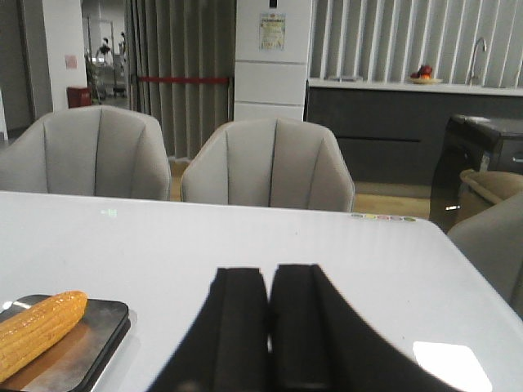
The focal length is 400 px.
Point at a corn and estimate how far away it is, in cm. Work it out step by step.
Pixel: (37, 328)
Edge pixels: (24, 311), (49, 347)
Size in the image = √((49 − 24)² + (347 − 311)²) = 44 px
True size ≈ 4.2 cm
Distance from the camera = focal length × true size ÷ size in the image = 400 × 4.2 ÷ 44 = 38.2 cm
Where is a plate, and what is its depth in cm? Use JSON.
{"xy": [71, 365], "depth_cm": 37.9}
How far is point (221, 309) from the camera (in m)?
0.093
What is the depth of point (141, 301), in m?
0.542
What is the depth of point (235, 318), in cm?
8.9
